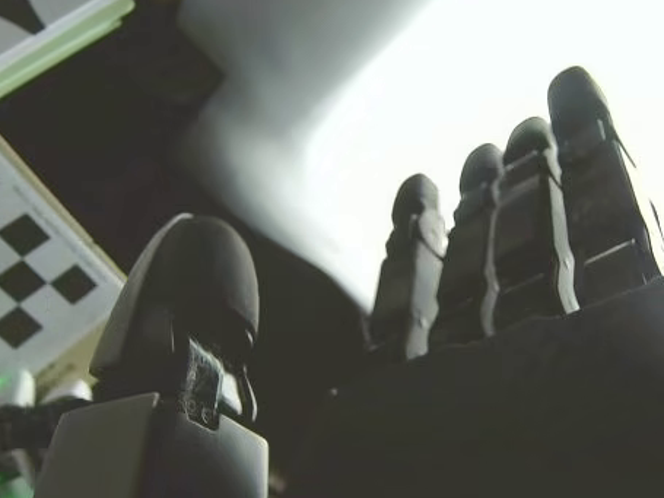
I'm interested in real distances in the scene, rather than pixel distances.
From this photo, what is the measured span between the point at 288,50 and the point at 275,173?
0.16m

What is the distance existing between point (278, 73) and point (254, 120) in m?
0.07

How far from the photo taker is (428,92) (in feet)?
1.41

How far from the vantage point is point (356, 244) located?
616mm

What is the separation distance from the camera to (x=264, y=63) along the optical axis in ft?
1.67

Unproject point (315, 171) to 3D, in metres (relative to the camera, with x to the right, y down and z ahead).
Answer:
(-0.017, -0.088, 0.569)

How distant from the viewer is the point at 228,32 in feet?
1.67

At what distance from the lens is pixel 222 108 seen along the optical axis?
1.916ft

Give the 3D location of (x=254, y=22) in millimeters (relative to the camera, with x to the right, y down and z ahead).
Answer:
(-70, -211, 487)

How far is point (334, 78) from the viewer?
475 millimetres

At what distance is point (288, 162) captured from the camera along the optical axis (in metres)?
0.58

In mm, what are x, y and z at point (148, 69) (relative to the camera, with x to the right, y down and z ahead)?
(-165, -163, 489)

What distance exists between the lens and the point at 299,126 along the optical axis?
53.9cm

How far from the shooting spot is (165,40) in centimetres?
51.4
